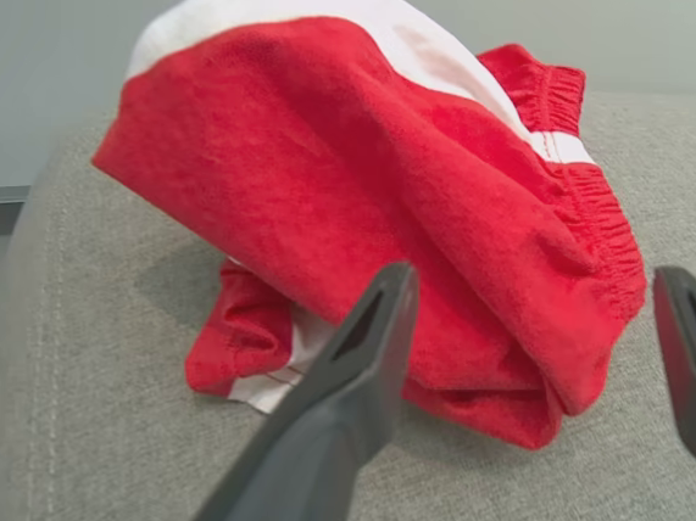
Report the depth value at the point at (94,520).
21.0 cm

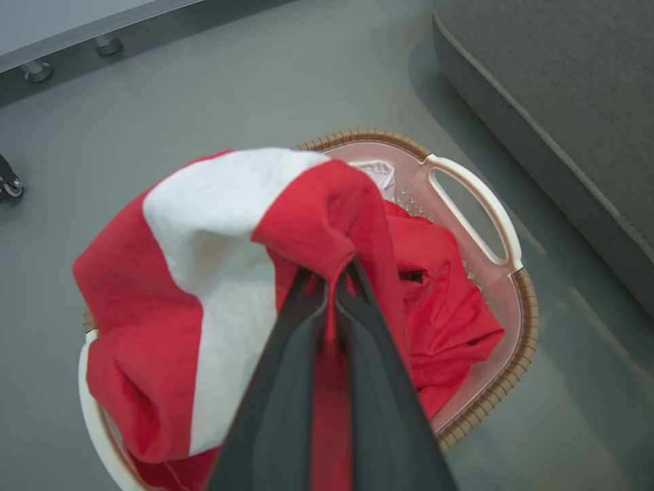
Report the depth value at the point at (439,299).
24.5 cm

